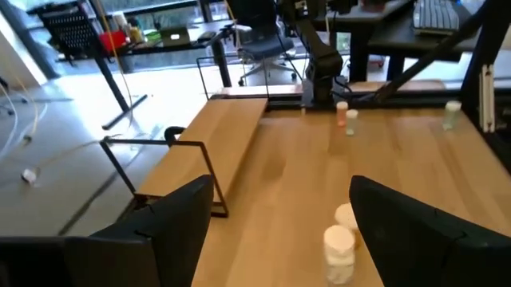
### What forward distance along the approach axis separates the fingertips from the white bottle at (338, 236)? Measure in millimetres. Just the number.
185

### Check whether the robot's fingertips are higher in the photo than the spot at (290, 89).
no

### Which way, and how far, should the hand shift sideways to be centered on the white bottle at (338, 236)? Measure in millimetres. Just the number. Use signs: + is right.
96

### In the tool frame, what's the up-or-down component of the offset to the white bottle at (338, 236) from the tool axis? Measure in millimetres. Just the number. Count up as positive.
-175

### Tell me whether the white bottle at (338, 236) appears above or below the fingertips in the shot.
below

